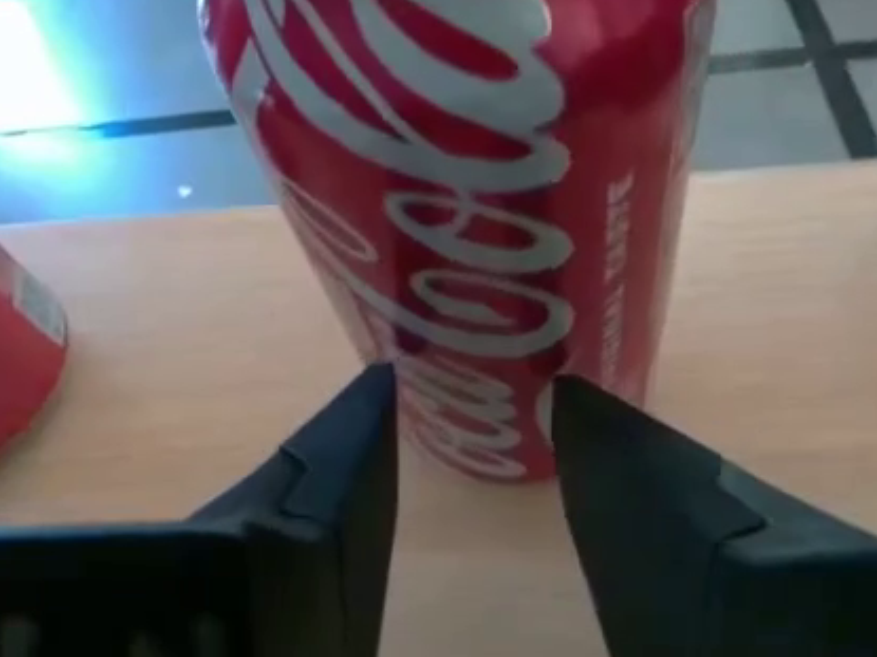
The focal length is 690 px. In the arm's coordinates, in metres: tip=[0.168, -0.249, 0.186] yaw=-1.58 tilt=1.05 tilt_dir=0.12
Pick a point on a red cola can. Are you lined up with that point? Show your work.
Red cola can: pixel (470, 176)
Going straight down, the gripper lands at: (494, 400)
Error right in the image ≈ 0.004 m
Error up in the image ≈ 0.001 m
Image right, in the arm's axes = (cos(yaw), sin(yaw)) = (cos(-1.58), sin(-1.58)) = (-0.009, -1.000)
Image up, in the arm's axes = (-sin(yaw), cos(yaw)) = (1.000, -0.009)
Move = error right × image right + error up × image up = 0.004 × (-0.009, -1.000) + 0.001 × (1.000, -0.009) = (0.001, -0.004) m
Target = tip + move = (0.168, -0.249) + (0.001, -0.004) = (0.169, -0.253) m
Length of the move = √(0.001² + (-0.004)²) = 0.004 m
Lined up (within 0.02 m)? 0.004 < 0.02, so yes
